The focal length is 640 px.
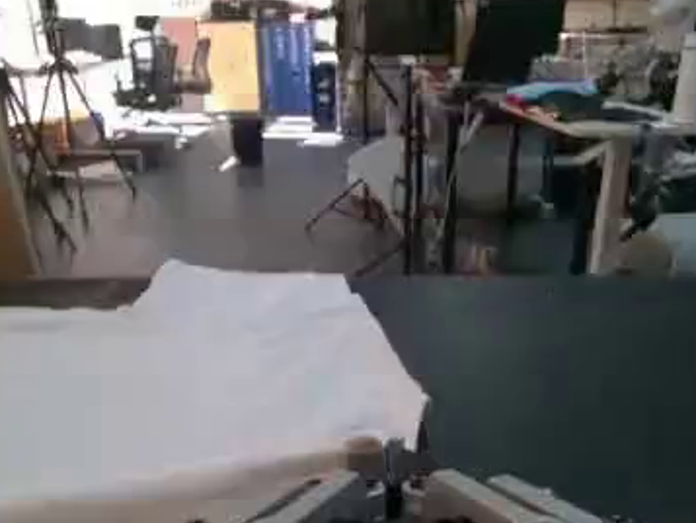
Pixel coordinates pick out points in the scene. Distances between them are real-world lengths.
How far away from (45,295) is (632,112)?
1459 mm

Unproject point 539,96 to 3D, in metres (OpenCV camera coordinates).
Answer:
(0.514, -0.439, 1.734)

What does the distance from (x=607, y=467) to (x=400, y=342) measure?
198 millimetres

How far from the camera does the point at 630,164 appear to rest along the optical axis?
1578 millimetres

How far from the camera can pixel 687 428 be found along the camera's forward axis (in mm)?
397

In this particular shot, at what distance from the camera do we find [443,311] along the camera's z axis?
0.577m

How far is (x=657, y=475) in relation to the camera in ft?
1.163

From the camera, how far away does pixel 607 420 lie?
0.408m

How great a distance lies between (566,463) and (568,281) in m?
0.300

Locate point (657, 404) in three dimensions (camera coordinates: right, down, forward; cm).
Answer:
(21.2, 9.8, 42.5)

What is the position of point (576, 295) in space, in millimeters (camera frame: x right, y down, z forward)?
(218, 33, 604)

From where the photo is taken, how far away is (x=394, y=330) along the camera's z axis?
0.543 m

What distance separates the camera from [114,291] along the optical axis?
2.098 feet

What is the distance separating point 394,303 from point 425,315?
3.7 cm

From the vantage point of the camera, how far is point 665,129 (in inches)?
57.74

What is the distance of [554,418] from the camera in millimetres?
412
